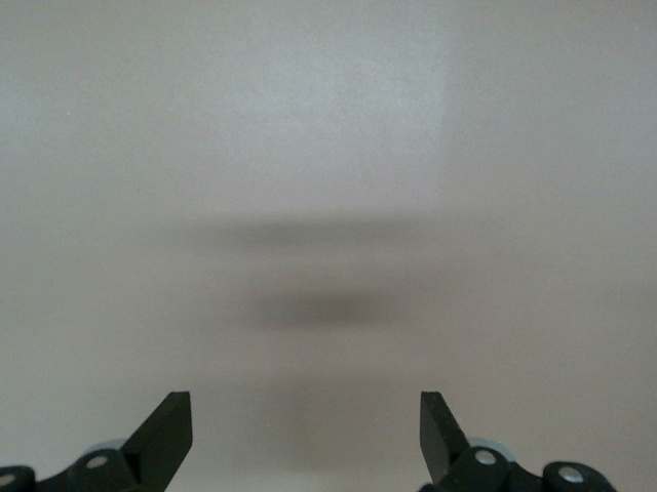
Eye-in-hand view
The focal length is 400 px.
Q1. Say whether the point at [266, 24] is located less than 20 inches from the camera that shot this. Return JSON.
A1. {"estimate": true}

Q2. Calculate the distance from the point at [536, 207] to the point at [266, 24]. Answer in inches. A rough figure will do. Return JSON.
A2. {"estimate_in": 13}

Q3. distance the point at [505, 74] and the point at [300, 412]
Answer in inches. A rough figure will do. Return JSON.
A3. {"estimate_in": 17}

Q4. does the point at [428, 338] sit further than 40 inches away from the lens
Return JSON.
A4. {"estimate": false}

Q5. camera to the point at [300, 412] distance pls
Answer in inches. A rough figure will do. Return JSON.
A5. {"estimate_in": 19}

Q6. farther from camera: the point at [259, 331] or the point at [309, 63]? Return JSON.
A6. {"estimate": "point at [259, 331]"}

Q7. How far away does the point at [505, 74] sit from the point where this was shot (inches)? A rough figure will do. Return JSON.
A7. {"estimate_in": 16}

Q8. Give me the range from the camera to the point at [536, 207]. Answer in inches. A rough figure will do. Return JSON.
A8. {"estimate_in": 17}

